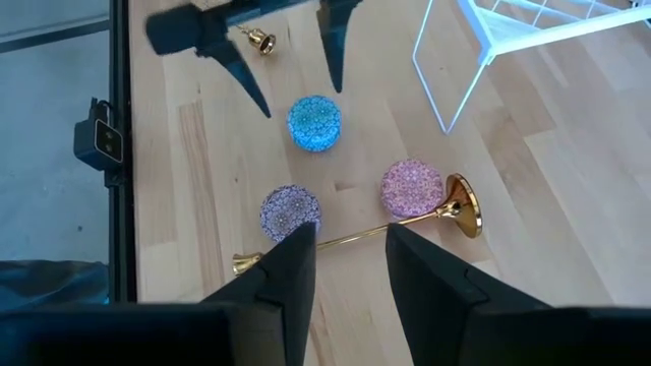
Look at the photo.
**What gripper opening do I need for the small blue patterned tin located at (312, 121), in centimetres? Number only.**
6.2

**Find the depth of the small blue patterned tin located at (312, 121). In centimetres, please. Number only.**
37.6

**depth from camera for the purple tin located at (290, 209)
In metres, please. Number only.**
0.339

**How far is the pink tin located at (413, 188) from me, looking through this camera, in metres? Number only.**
0.339

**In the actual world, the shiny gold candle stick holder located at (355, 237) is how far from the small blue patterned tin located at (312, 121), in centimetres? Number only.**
13.8

